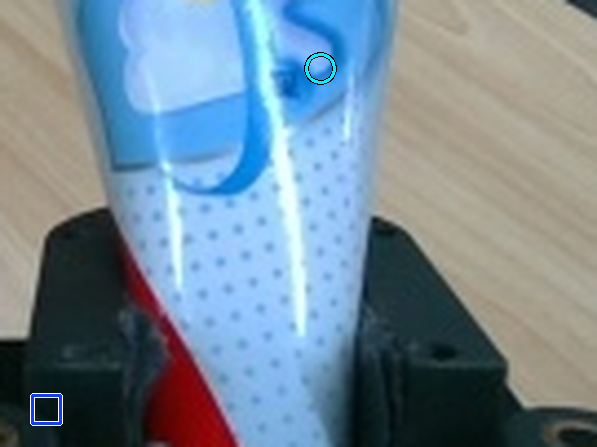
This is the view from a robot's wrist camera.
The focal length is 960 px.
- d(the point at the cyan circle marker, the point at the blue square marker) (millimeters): 38
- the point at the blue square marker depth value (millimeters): 73
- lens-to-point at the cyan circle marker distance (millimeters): 86
